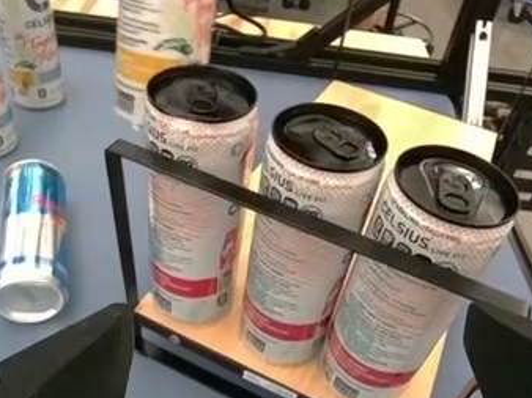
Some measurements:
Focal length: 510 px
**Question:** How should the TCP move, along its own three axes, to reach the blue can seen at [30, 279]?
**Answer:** Left: 16.2 cm, down: 8.8 cm and forward: 21.6 cm

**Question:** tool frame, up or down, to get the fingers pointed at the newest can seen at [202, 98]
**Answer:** Up

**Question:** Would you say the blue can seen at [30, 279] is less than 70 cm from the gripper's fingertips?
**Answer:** Yes

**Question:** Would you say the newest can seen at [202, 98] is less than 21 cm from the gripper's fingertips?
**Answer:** Yes

